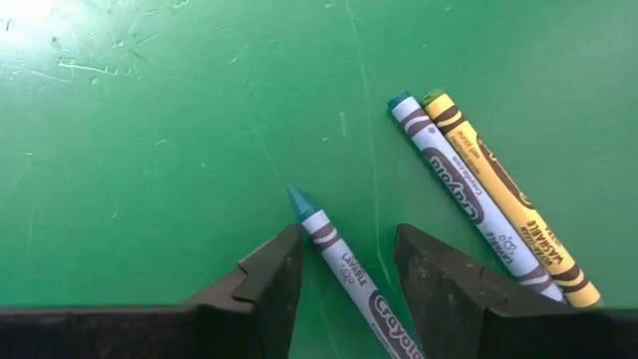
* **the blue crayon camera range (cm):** 10.1
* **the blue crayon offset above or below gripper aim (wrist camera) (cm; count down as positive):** 0.6
